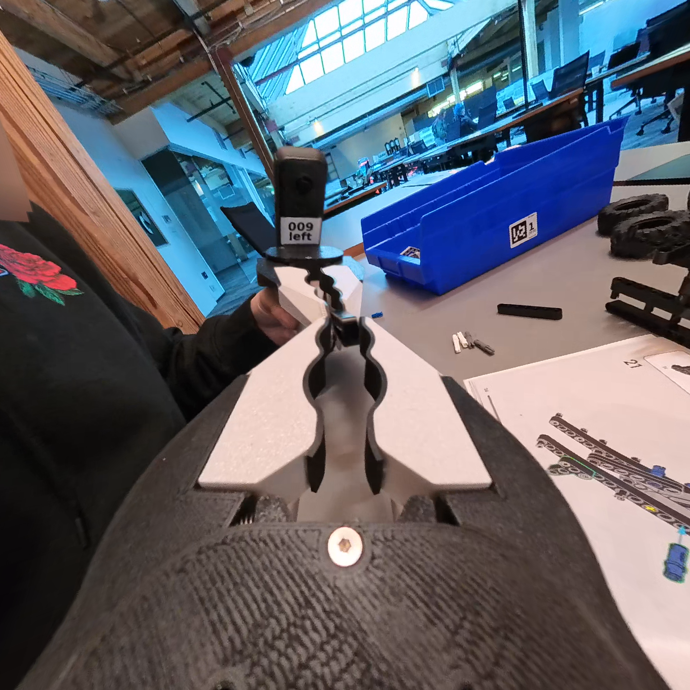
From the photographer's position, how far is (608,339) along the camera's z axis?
211mm

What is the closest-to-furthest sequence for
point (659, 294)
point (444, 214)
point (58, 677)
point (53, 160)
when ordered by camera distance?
point (58, 677)
point (659, 294)
point (444, 214)
point (53, 160)

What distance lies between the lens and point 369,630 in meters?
0.041

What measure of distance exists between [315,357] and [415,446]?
0.046 meters

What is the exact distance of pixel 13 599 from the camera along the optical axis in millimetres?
136

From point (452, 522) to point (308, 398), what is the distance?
0.047 m

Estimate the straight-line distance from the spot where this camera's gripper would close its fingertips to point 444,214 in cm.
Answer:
23.8

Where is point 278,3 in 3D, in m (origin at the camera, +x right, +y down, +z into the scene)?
(-0.866, -4.435, 3.759)

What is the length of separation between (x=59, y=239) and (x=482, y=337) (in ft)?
1.364

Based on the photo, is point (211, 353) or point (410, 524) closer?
point (410, 524)

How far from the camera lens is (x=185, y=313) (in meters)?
0.829

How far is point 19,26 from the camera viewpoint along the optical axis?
2781 millimetres

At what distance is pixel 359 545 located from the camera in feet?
0.166

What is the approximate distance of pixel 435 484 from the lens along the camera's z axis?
63 mm

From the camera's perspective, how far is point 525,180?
1.084 ft

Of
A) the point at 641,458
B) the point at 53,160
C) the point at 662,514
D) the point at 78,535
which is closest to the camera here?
the point at 662,514

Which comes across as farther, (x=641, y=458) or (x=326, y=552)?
(x=641, y=458)

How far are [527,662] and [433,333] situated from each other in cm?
28.2

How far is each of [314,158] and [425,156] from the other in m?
4.655

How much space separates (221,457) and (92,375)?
222 millimetres

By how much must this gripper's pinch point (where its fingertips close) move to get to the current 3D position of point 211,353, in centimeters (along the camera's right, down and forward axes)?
(-15.0, 2.4, 17.2)

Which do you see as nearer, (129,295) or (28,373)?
(28,373)

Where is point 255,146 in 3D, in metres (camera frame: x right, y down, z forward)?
(-1.375, -3.051, 4.440)

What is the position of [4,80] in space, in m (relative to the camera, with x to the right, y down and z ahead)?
(-0.656, -0.510, 0.558)

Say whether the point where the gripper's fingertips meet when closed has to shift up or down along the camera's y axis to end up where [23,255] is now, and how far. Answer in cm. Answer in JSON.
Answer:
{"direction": "up", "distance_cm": 5.7}

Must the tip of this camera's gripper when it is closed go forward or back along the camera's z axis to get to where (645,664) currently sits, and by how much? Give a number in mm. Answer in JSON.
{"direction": "back", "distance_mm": 111}

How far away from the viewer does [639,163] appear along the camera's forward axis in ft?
1.610
